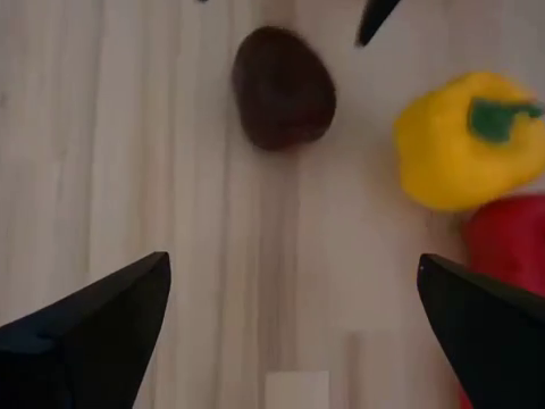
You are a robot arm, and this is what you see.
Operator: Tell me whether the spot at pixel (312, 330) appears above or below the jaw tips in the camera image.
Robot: below
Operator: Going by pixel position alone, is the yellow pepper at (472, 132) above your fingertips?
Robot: yes
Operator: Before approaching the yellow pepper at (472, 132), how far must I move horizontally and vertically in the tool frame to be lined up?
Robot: right: 9.4 cm, up: 2.8 cm
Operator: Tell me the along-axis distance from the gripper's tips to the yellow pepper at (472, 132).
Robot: 9.0 cm
